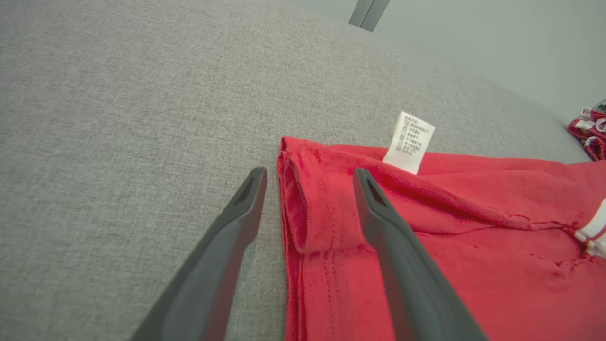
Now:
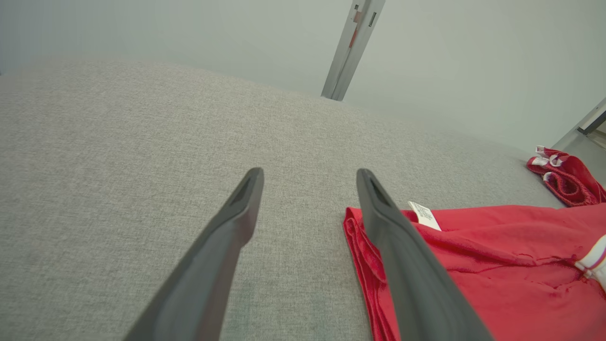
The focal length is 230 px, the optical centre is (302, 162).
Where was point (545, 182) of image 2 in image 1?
[587, 147]
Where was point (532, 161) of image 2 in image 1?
[575, 123]
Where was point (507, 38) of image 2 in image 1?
out of view
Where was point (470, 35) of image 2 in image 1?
out of view
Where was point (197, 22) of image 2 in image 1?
out of view
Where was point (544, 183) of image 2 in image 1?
[585, 148]
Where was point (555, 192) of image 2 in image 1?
[595, 158]
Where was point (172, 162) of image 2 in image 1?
[190, 72]
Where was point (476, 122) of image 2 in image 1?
[510, 80]
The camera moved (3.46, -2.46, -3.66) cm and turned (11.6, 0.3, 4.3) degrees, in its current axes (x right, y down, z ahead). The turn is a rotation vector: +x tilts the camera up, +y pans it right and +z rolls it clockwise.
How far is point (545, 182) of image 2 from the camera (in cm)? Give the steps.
In image 1: (587, 147)
Lens distortion: too large to triangulate
Depth ≈ 40.6 cm
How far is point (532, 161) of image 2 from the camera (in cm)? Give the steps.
In image 1: (575, 123)
Lens distortion: too large to triangulate
Depth ≈ 43.9 cm
